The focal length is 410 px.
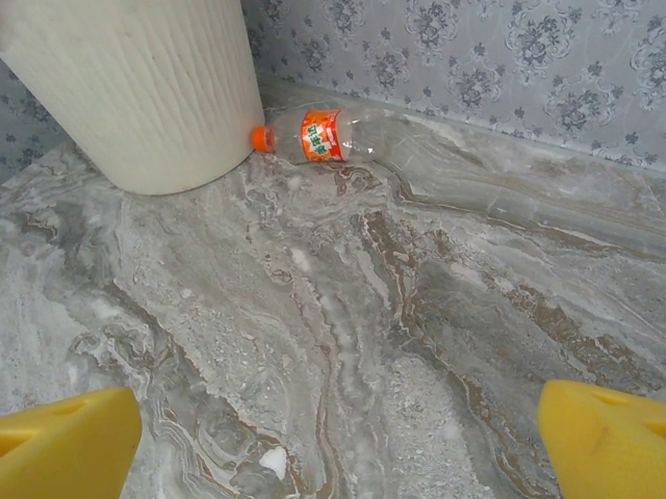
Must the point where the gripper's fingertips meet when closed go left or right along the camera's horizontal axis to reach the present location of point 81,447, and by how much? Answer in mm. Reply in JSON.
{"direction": "left", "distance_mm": 48}

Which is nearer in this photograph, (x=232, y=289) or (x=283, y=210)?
(x=232, y=289)

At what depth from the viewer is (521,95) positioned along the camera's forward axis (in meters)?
0.45

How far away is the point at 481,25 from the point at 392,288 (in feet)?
0.97

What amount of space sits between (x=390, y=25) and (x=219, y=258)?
338mm

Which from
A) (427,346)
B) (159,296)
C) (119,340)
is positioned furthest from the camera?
(159,296)

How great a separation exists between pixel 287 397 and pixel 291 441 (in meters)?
0.03

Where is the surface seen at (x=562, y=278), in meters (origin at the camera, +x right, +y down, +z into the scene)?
(0.198, 0.024, 0.350)

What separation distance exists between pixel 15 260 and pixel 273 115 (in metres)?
0.35

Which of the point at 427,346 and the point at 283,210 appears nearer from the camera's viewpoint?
the point at 427,346

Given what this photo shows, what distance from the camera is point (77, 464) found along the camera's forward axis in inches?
2.91

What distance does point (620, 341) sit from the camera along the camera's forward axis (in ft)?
1.02

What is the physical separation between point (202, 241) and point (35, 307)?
0.17 m

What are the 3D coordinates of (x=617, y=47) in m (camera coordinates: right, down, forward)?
(0.263, -0.188, 0.373)

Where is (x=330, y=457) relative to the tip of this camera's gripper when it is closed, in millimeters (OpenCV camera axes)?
(-4, 112, 193)

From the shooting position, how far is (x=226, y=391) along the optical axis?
0.33 meters

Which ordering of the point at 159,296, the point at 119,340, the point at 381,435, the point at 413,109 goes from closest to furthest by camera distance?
the point at 381,435
the point at 119,340
the point at 159,296
the point at 413,109

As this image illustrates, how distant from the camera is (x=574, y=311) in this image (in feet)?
1.08

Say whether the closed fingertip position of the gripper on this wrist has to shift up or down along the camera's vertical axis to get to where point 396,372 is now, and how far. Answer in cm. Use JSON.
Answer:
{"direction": "down", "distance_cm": 6.1}

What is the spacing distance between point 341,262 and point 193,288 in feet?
0.48

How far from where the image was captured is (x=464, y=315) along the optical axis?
340 mm

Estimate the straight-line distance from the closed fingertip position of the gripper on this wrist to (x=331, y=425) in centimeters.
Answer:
22.7

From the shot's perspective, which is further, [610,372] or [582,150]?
[582,150]

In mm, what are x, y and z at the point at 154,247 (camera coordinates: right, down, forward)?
(-191, -2, 430)

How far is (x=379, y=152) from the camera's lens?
18.90 inches

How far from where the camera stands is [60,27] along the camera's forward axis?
31.6 cm

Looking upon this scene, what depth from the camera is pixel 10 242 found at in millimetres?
464
